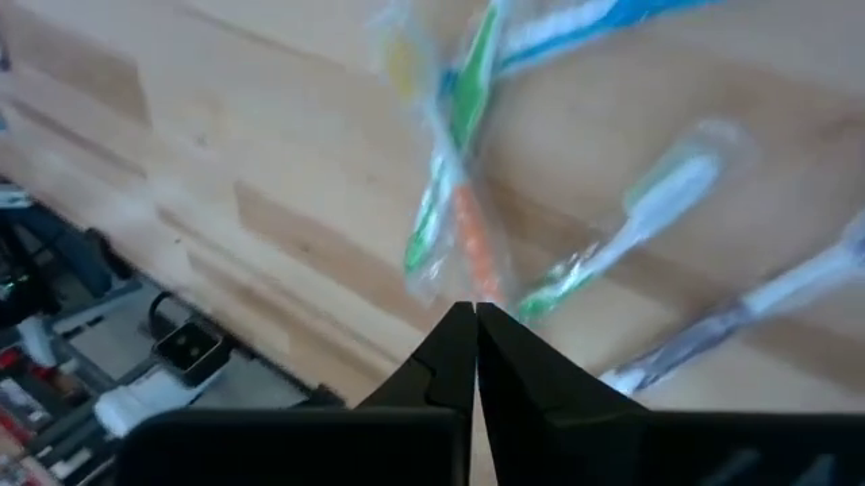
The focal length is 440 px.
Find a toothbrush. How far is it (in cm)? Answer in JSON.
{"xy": [677, 182], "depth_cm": 13.8}
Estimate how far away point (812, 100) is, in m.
0.115
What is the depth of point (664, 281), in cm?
16.1
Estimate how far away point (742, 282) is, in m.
0.147
